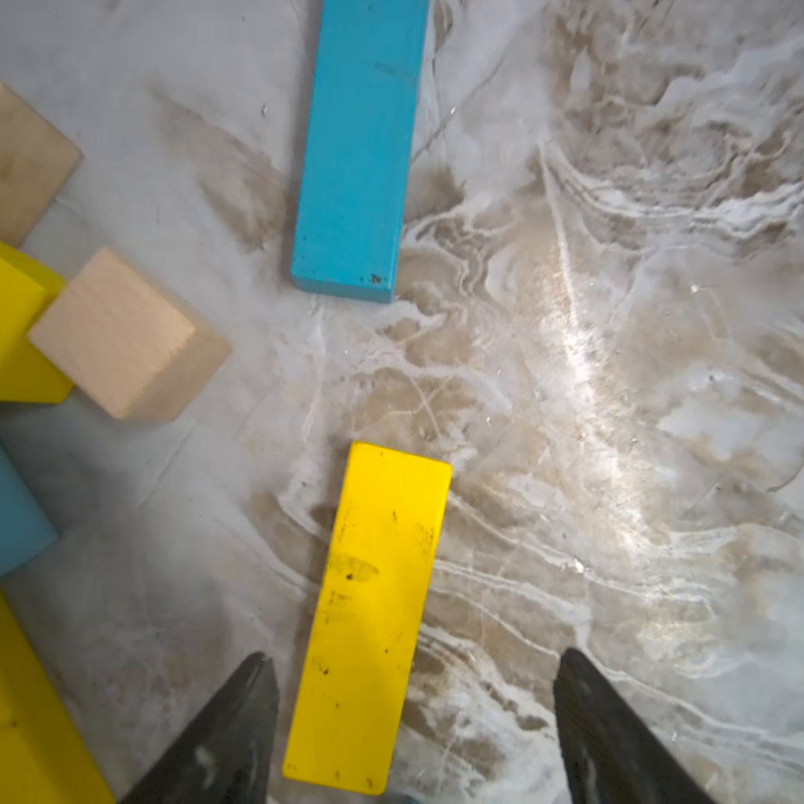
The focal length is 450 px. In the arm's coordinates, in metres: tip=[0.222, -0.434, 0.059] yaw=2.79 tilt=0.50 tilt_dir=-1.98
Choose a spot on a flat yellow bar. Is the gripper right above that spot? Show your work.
Flat yellow bar: at (381, 592)
Where the gripper would land: (414, 617)
Gap right in the picture ≈ -0.010 m
Gap up in the picture ≈ 0.006 m
Picture right, in the arm's axes = (cos(yaw), sin(yaw)) = (cos(2.79), sin(2.79)) = (-0.939, 0.344)
Picture up, in the arm's axes = (-sin(yaw), cos(yaw)) = (-0.344, -0.939)
Move = gap right · picture right + gap up · picture up = -0.010 · (-0.939, 0.344) + 0.006 · (-0.344, -0.939) = (0.007, -0.009) m
New position = tip + move = (0.222, -0.434) + (0.007, -0.009) = (0.229, -0.443) m
Length of the move = √(0.007² + (-0.009)²) = 0.011 m
Lined up (within 0.02 m)? 0.011 < 0.02, so yes
